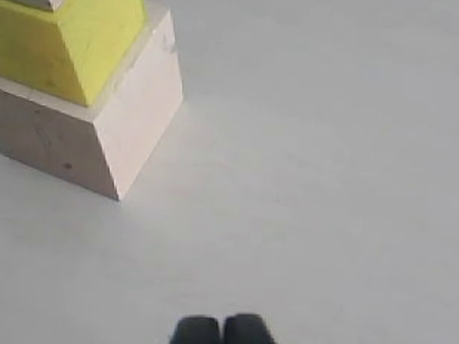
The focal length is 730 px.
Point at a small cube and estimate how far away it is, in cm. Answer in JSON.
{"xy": [98, 147], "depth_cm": 36.7}
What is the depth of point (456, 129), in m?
0.427
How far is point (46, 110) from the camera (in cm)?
36.1
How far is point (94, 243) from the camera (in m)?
0.403
